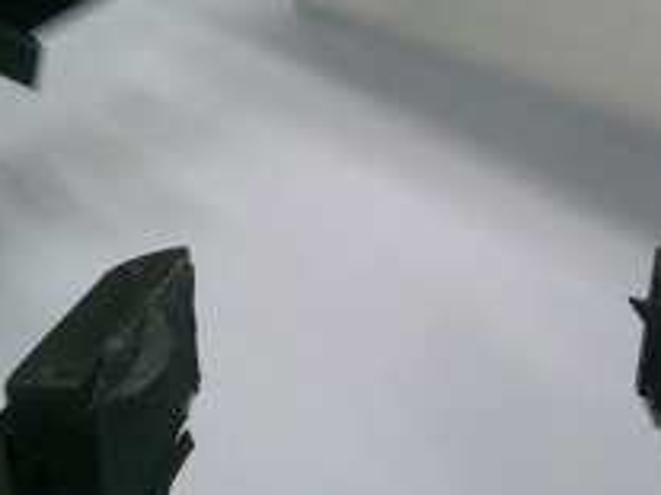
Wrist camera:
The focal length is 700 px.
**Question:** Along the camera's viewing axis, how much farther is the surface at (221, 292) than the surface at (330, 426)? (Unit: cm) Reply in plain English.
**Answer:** Along the viewing axis, the surface at (221, 292) lies beyond the surface at (330, 426) by 6.2 cm.

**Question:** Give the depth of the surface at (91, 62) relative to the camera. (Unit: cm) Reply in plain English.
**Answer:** The depth of the surface at (91, 62) is 49.8 cm.

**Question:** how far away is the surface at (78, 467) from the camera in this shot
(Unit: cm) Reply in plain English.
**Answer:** The camera is separated from the surface at (78, 467) by 7.1 cm.

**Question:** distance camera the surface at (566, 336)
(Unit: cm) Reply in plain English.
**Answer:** The camera sees the surface at (566, 336) at a depth of 24.7 cm.

